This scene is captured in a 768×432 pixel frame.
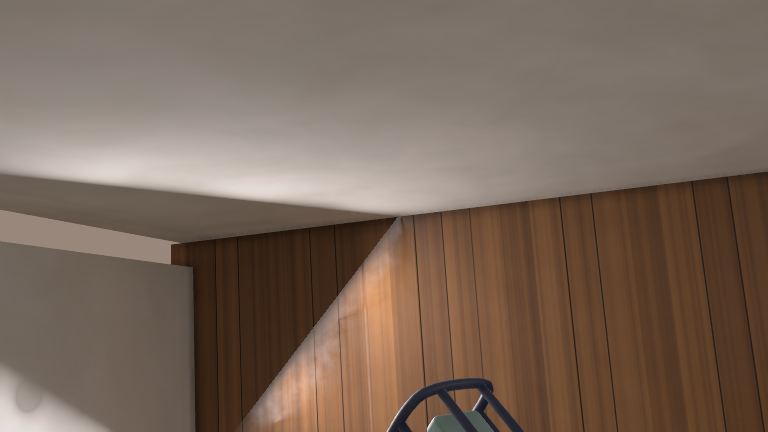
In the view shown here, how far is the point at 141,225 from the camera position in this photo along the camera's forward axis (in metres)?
2.428

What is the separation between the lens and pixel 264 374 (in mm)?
2647

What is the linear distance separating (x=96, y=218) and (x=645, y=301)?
67.45 inches

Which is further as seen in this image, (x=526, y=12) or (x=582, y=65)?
(x=582, y=65)

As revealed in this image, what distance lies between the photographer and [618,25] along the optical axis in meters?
1.075

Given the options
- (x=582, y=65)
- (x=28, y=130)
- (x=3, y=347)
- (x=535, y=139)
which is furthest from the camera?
(x=3, y=347)

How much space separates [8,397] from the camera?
195.0cm

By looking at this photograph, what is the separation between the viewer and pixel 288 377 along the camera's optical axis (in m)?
2.613

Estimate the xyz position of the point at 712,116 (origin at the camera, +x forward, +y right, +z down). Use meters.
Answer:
(1.571, 0.707, -0.214)

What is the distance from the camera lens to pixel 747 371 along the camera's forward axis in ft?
6.956

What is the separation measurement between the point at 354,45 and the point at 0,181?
1109mm

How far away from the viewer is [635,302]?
225.2 centimetres

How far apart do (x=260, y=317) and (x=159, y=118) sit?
143.5 cm

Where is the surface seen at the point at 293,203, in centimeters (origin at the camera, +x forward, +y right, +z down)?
(222.0, -27.5, -3.8)

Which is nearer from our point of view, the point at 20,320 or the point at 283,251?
the point at 20,320

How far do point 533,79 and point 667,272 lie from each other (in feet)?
3.945

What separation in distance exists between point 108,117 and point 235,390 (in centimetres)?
156.9

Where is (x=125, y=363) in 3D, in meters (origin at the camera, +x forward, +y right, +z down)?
(2.396, -0.848, 0.484)

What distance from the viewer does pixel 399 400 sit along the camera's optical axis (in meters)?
2.462

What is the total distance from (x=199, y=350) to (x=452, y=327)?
0.987 metres

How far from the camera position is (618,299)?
2.270 meters

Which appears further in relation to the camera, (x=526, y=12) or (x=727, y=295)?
(x=727, y=295)

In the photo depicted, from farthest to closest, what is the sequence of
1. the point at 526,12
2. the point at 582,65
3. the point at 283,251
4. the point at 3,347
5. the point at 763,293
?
the point at 283,251 > the point at 763,293 > the point at 3,347 > the point at 582,65 > the point at 526,12
